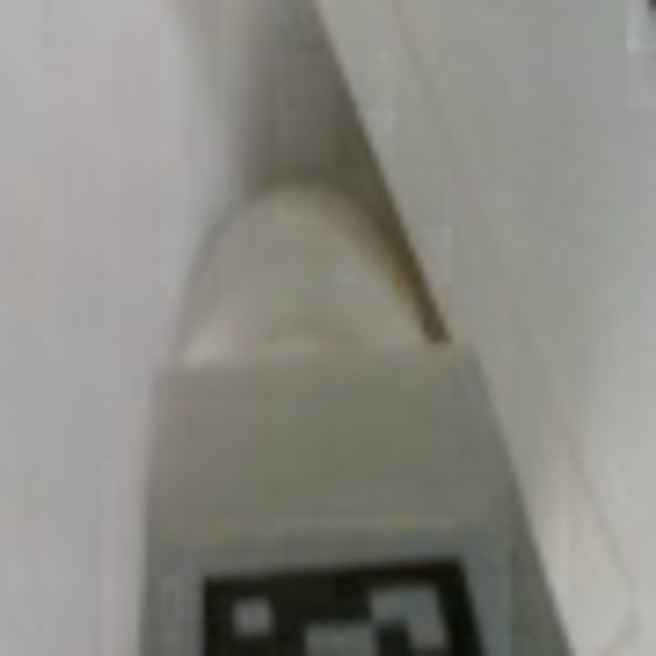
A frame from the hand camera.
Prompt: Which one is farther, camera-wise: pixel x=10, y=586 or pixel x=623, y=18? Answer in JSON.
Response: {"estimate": "pixel x=10, y=586"}

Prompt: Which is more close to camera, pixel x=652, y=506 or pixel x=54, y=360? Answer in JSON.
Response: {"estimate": "pixel x=652, y=506"}

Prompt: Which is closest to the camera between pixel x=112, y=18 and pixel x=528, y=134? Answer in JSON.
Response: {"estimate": "pixel x=528, y=134"}

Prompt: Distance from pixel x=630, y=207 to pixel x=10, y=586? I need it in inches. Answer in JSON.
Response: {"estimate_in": 3.2}

